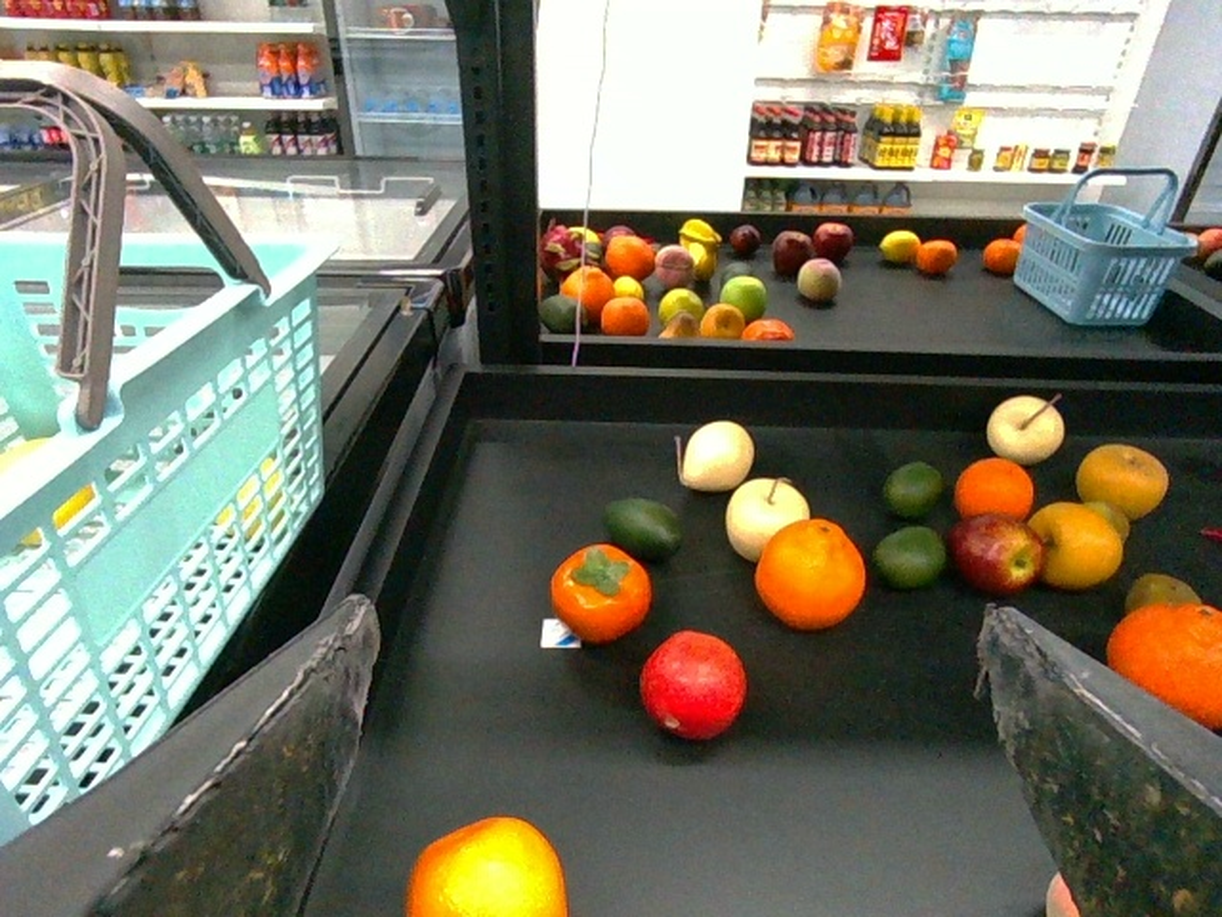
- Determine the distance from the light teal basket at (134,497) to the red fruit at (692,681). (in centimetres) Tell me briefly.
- That's roughly 38.8 centimeters.
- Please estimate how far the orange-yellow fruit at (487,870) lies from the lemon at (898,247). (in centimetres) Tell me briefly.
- Just about 160.5 centimeters.
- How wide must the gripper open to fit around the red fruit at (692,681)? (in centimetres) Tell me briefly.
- About 8.2 centimeters, judging by the image.
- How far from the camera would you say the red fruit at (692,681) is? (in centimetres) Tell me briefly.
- About 56.8 centimeters.
